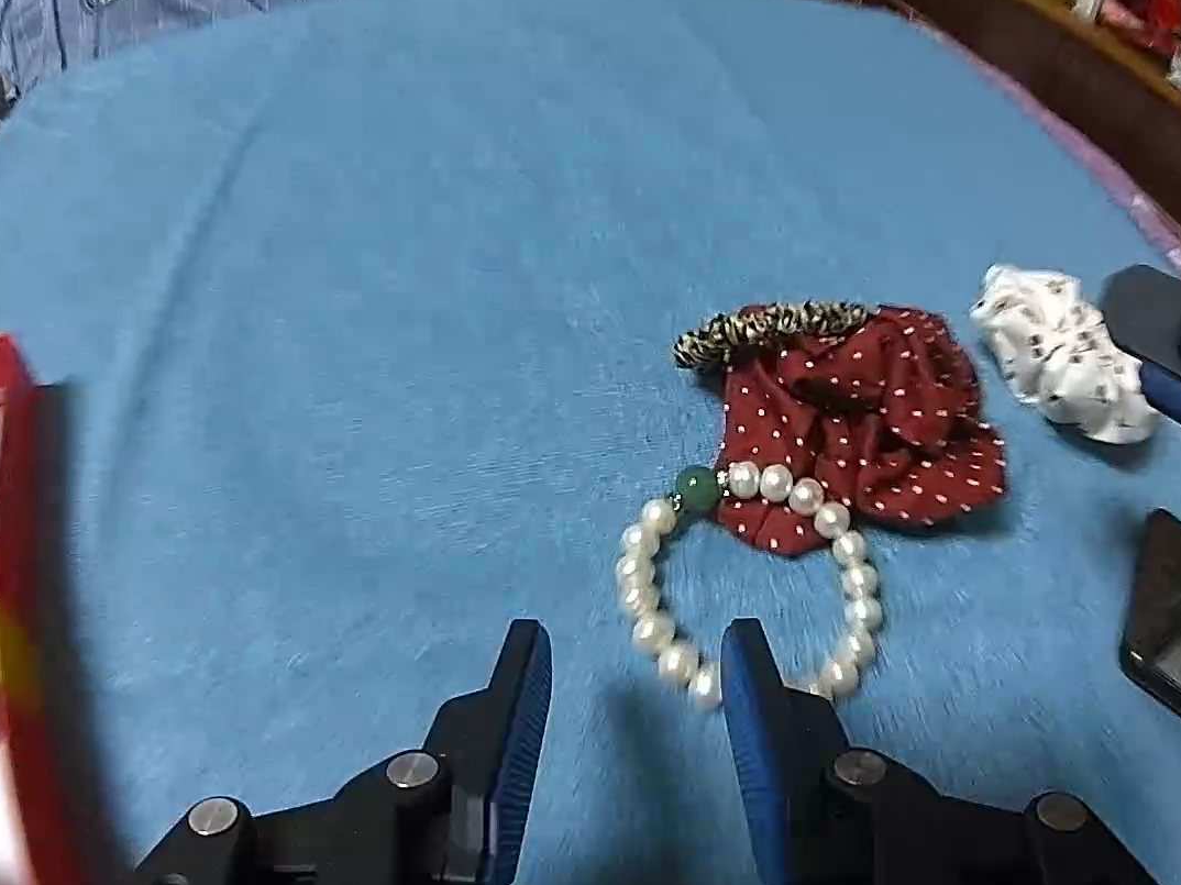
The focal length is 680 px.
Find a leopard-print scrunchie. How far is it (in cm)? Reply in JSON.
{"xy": [754, 330], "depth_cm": 17.1}
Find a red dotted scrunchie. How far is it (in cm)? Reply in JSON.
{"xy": [864, 423], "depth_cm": 17.2}
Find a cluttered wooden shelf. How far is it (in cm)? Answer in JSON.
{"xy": [1139, 61], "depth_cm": 41.3}
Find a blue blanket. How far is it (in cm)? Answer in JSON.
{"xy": [425, 280], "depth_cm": 22.2}
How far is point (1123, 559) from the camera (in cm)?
18.6
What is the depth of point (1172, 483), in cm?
21.0
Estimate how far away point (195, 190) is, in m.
0.249
